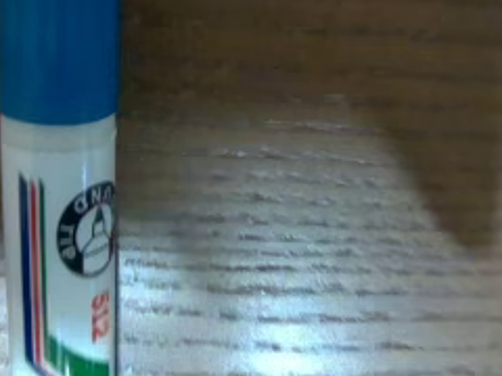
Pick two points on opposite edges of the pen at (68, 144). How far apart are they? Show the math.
Physical size ≈ 1.4 cm
Edge pixels: (1, 144), (113, 144)
Apparent size = 113 − 1 = 112 px
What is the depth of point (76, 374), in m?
0.095
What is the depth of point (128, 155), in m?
0.102
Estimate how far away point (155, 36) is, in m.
0.096
